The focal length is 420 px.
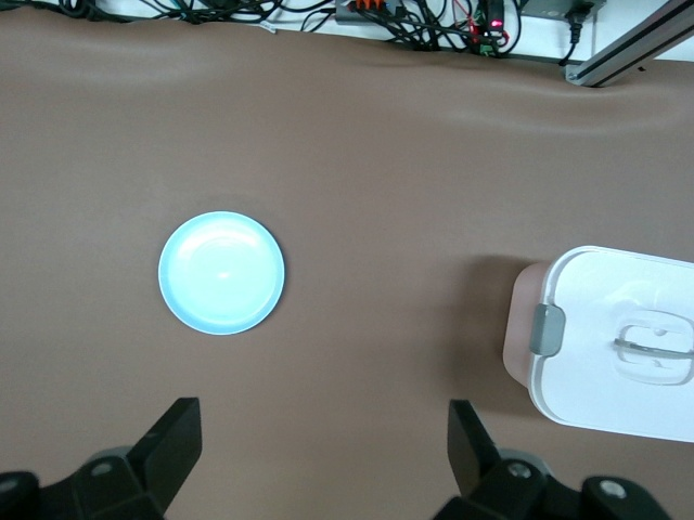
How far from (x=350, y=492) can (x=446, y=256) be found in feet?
1.34

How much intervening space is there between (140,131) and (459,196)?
507 mm

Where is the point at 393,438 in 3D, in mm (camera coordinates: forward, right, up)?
(674, 69, -280)

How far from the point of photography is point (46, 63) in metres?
0.62

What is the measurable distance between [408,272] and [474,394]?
0.23 metres

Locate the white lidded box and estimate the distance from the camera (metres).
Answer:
(606, 326), 0.542 metres

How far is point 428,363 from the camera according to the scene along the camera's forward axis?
2.230 ft

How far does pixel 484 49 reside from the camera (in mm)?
683

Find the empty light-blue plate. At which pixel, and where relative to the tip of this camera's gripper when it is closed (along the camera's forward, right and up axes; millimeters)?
[221, 272], offset (480, -187, 50)

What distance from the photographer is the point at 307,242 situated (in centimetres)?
66.0

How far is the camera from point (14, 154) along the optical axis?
2.026ft

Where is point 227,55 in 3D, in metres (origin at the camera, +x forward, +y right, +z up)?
(0.646, -0.191, 0.324)

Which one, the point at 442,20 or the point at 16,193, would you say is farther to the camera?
the point at 442,20

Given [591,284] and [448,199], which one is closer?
[591,284]

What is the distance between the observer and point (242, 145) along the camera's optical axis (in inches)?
25.57

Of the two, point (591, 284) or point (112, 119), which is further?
point (112, 119)

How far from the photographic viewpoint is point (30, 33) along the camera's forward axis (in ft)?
2.03

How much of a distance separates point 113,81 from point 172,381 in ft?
1.53

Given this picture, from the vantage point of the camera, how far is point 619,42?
1.966 ft
